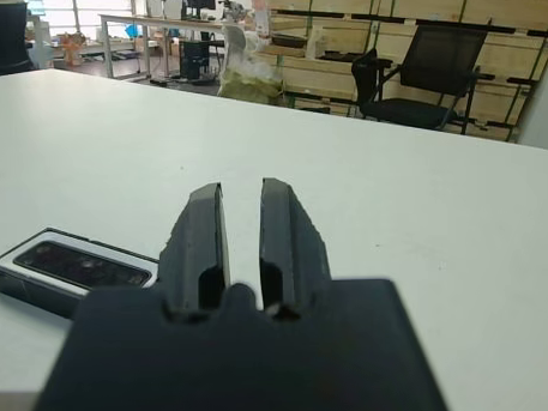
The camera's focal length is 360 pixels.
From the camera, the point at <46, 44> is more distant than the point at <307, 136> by 8 ft.
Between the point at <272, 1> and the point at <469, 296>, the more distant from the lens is the point at <272, 1>.
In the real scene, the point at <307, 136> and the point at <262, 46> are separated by 9 ft, point to point.
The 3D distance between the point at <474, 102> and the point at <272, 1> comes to 6 ft.
